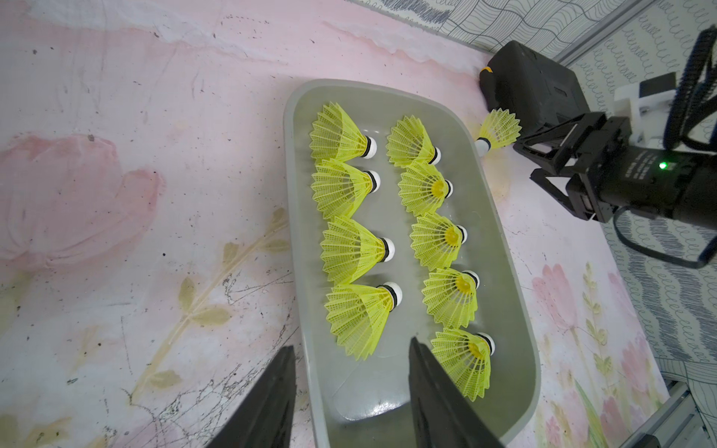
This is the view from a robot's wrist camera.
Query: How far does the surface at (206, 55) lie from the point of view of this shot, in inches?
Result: 11.1 in
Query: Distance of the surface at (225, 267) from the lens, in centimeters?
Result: 22.9 cm
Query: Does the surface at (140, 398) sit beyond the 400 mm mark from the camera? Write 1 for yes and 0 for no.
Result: 0
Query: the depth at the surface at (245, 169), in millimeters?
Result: 262 mm
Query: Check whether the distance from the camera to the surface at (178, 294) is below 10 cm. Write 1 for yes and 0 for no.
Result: 0
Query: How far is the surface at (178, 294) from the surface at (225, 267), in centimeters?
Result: 3.9 cm
